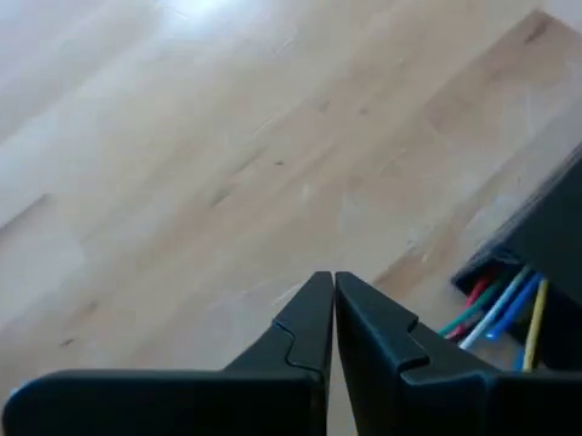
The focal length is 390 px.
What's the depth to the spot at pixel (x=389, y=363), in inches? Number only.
2.4
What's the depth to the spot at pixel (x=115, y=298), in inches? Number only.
6.3
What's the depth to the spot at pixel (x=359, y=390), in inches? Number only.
3.1
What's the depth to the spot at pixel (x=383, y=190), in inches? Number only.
6.2
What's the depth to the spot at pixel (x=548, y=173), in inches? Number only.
5.9
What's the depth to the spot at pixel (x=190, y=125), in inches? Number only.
7.2
